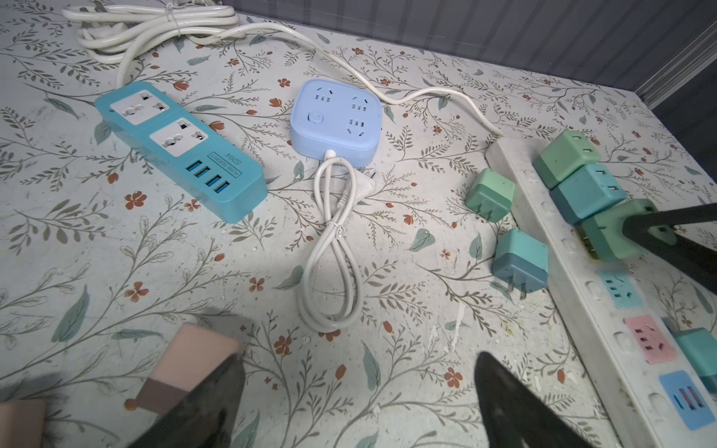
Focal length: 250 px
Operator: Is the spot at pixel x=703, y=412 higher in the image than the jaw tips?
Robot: No.
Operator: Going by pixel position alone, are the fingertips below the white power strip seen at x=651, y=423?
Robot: No.
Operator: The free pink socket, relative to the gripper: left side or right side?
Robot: Right.
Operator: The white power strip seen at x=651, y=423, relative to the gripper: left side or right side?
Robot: Right.
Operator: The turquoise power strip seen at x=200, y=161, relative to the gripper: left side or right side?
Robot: Left.
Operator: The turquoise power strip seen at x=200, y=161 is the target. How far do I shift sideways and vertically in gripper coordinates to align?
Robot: Left 13.2 cm and up 3.7 cm.
